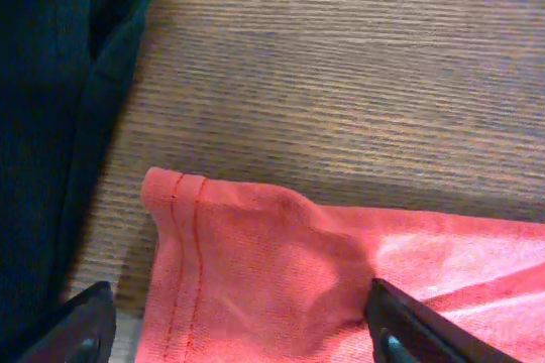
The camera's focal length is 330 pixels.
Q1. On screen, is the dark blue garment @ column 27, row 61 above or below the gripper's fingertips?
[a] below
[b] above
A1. b

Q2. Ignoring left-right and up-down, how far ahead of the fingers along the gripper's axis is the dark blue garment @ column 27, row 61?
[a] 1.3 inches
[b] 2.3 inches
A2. a

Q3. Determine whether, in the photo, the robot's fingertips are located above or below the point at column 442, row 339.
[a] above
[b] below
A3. a

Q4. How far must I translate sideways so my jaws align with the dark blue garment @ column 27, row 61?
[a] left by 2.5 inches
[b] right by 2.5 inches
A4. a

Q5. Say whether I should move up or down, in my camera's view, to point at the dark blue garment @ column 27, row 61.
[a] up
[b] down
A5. a

